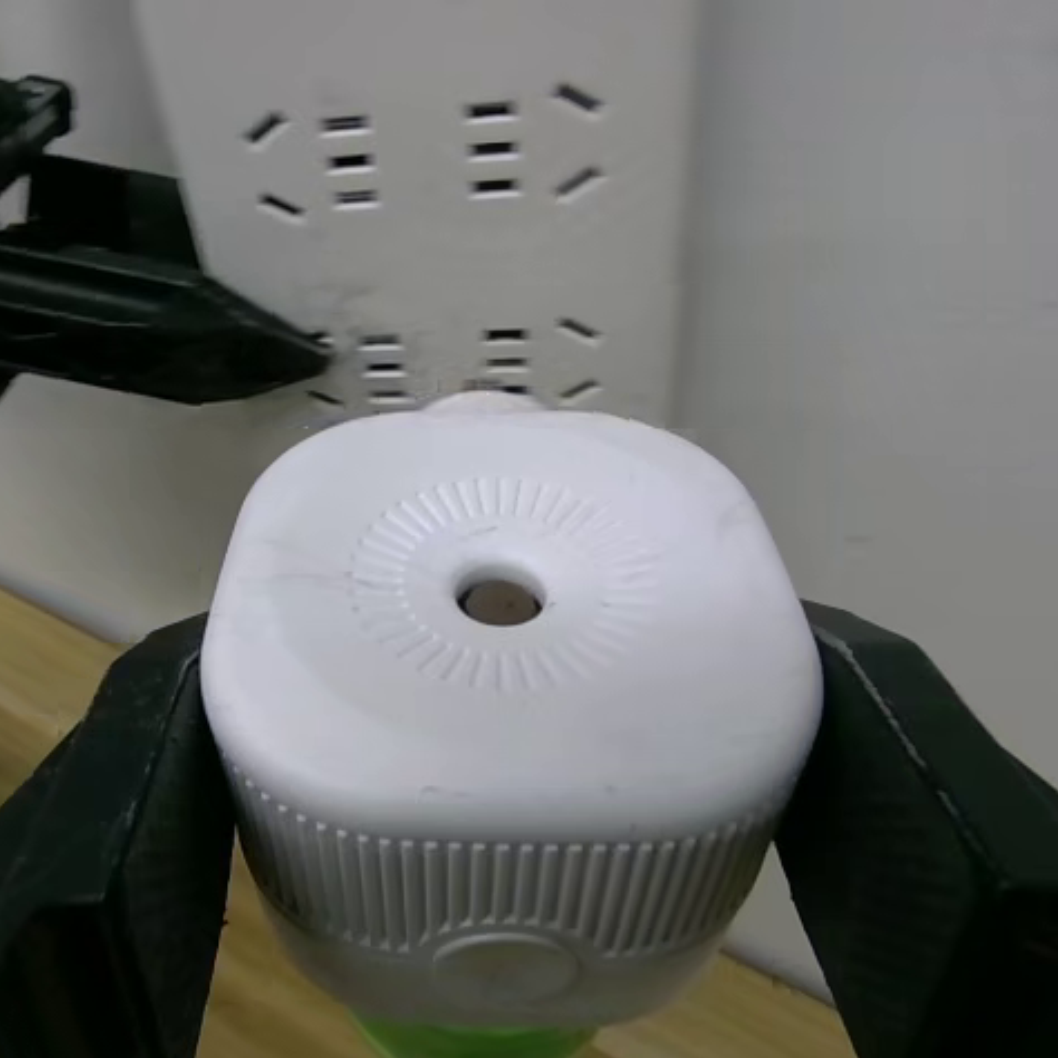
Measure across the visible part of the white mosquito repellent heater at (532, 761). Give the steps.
Physical span ≈ 6.9 cm
Opposite edges: (436, 402), (604, 1025)
Apparent span = sqrt((604 - 436)^2 + (1025 - 402)^2) = 645 px
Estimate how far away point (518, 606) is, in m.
0.090
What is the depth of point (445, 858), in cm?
6.8
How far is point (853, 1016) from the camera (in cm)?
7.2
